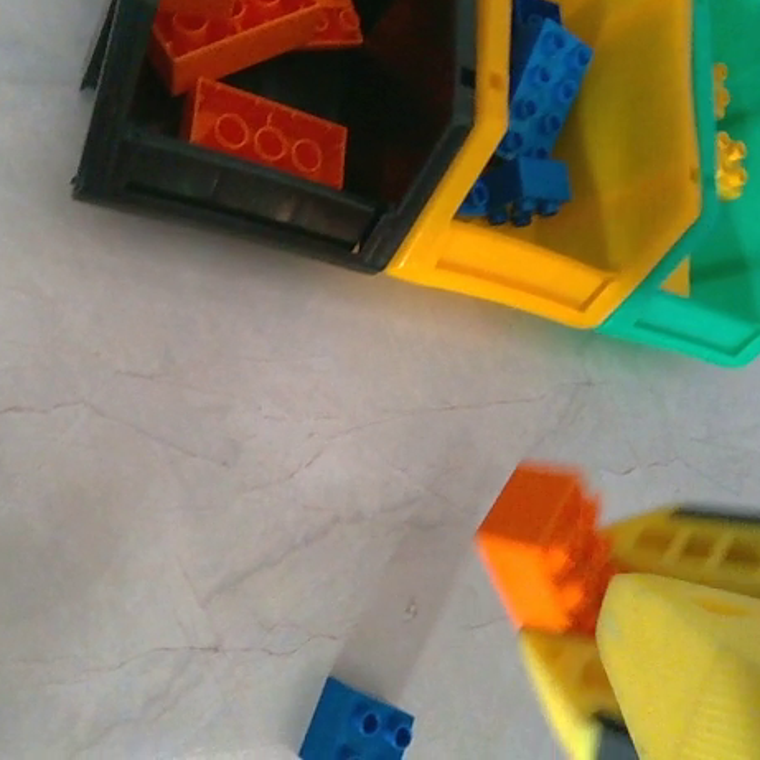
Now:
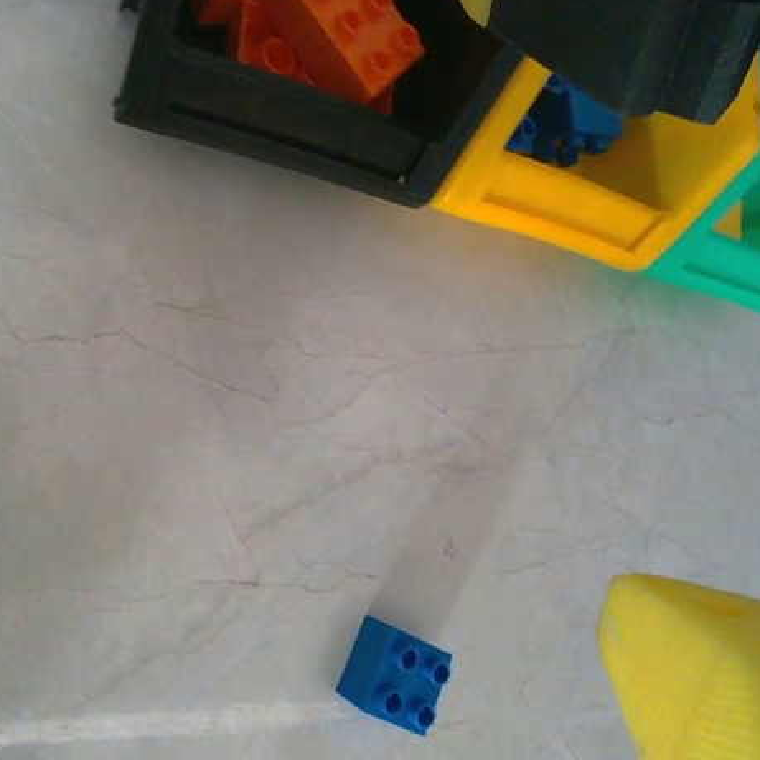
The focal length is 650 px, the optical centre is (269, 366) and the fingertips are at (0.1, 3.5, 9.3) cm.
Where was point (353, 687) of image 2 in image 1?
[315, 753]
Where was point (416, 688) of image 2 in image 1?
[377, 753]
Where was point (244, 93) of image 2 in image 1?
[198, 170]
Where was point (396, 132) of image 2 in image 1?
[348, 204]
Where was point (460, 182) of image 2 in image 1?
[414, 248]
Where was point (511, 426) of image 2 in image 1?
[472, 481]
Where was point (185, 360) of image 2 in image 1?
[145, 427]
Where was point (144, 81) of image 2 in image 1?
[99, 164]
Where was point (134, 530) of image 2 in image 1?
[93, 599]
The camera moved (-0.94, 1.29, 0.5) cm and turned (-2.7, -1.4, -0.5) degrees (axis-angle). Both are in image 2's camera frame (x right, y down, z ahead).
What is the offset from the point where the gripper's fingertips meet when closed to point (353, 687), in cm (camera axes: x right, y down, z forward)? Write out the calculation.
Match in image 1: (315, 753)
Lens distortion: small
Without the rotation = (315, 753) rotated by (2.7, 1.4, 0.5) degrees = (326, 714)
Shift in x = 326 - 353 = -27 px
Pixels from centre = 326 - 269 = 57 px
Depth = (focal length · move right - pixels from centre · move ahead) / shift = (650 · (-0.94) - 57 · 0.5) / (-27) = (-611 - 28.5) / (-27) = -639.5 / (-27) = 23.7 cm
Right of the camera = (x - centre x) · depth / focal length = (353 - 269) · 23.7 / 650 = 3.1 cm
Down from the camera = (y - centre y) · depth / focal length = (687 - 366) · 23.7 / 650 = 11.7 cm
From the fingertips = (right, down, depth) - fingertips = (3.1, 11.7, 23.7) - (0.1, 3.5, 9.3) = (3.0, 8.2, 14.4) cm
If I closed now, would that point be between the fingertips? no
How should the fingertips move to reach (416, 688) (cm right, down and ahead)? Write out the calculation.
Match in image 1: (377, 753)
Lens distortion: small
Without the rotation = (377, 753) rotated by (2.7, 1.4, 0.5) degrees = (387, 715)
Shift in x = 387 - 416 = -29 px
Pixels from centre = 387 - 269 = 118 px
Depth = (focal length · move right - pixels from centre · move ahead) / shift = (650 · (-0.94) - 118 · 0.5) / (-29) = (-611 - 59) / (-29) = -670 / (-29) = 23.1 cm
Right of the camera ≈ 5.3 cm
Down from the camera ≈ 11.6 cm
From the fingertips = (right, down, depth) - fingertips = (5.3, 11.6, 23.1) - (0.1, 3.5, 9.3) = (5.2, 8.1, 13.8) cm
If I closed now, would that point be between the fingertips? no
